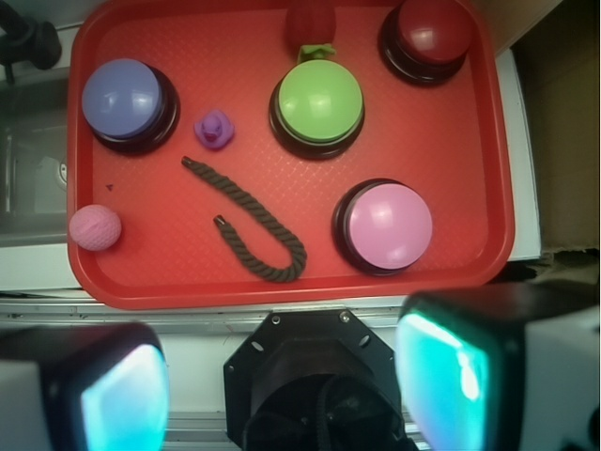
Prompt: From the purple button at (123,97), how far is pixel (137,227)? Report lengths in m. Tell me briefly.
Response: The vector from the purple button at (123,97) to pixel (137,227) has a length of 0.114 m.

Prompt: What's the length of the vector from pixel (555,243) to pixel (326,117)? Report lengths in m. Tell me briefly.
Response: Between pixel (555,243) and pixel (326,117), the distance is 0.256 m.

